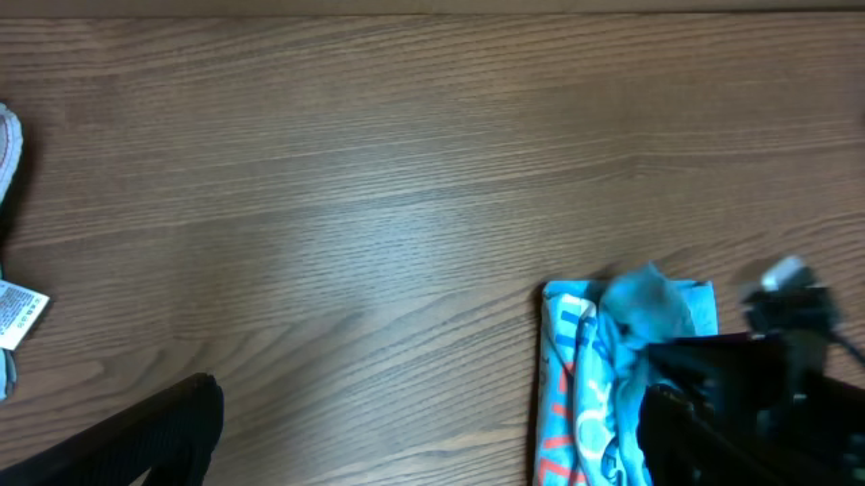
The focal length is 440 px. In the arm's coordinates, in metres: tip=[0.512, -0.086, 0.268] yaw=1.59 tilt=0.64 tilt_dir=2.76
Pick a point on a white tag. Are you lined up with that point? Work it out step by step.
White tag: at (22, 303)
Where the gripper would land, going straight down: (337, 324)
Error right in the picture ≈ -0.201 m
Error up in the picture ≈ 0.016 m
Picture right, in the arm's axes = (cos(yaw), sin(yaw)) = (cos(1.59), sin(1.59)) = (-0.019, 1.000)
Picture up, in the arm's axes = (-sin(yaw), cos(yaw)) = (-1.000, -0.019)
Move = error right * picture right + error up * picture up = -0.201 * (-0.019, 1.000) + 0.016 * (-1.000, -0.019) = (-0.012, -0.201) m
Goal = tip + move = (0.512, -0.086) + (-0.012, -0.201) = (0.500, -0.287) m
Length of the move = sqrt((-0.012)^2 + (-0.201)^2) = 0.201 m
Lined up (within 0.02 m)? 0.201 >= 0.02, so no
